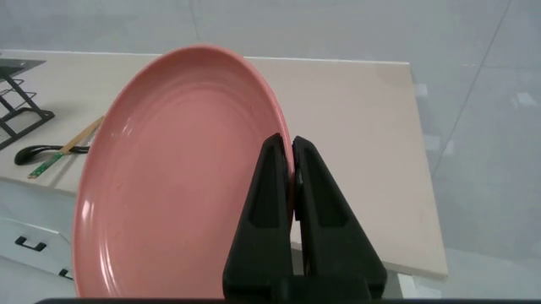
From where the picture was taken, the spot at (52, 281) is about 47 inches away.
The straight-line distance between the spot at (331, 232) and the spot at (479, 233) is 51 inches.
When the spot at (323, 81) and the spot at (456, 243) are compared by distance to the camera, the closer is the spot at (323, 81).
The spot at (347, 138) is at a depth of 20 inches.
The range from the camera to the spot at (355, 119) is 22 inches.
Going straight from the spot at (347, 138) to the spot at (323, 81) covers 9 inches.
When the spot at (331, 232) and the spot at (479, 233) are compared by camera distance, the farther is the spot at (479, 233).
